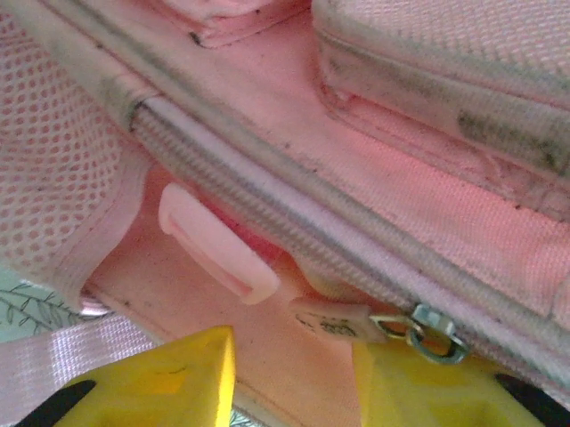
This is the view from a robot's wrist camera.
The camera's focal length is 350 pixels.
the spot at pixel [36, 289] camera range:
0.12 meters
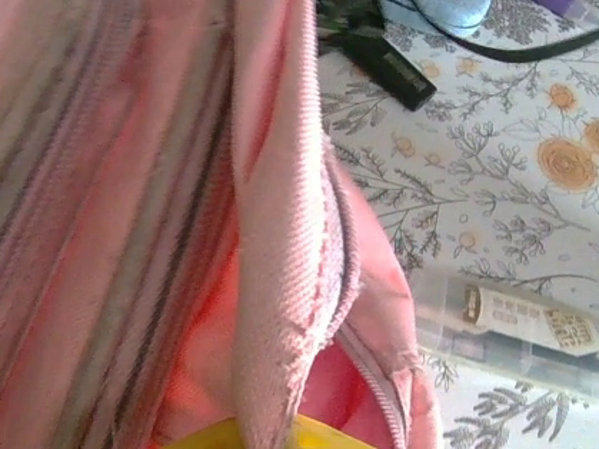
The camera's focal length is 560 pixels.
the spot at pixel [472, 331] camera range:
0.29 meters
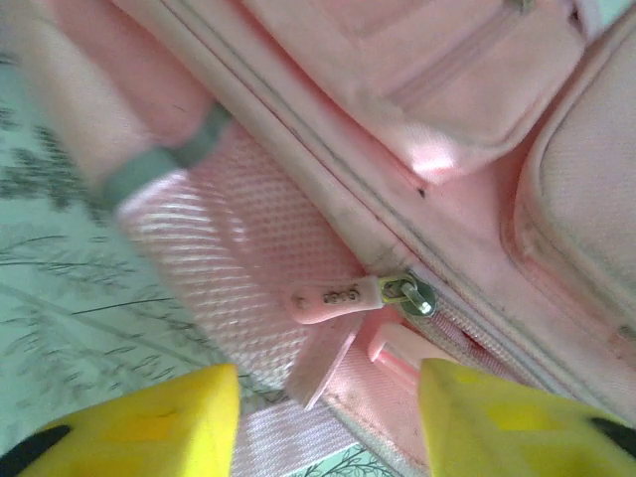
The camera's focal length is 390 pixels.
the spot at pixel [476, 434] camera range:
0.06 meters
